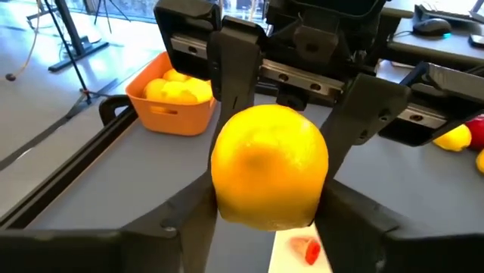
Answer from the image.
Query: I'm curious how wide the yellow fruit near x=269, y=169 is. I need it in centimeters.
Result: Around 4.1 centimeters, I'd say.
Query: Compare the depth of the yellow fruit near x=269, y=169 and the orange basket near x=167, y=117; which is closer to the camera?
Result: the yellow fruit
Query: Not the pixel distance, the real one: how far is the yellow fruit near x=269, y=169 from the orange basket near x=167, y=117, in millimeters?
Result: Estimated: 364 millimeters.
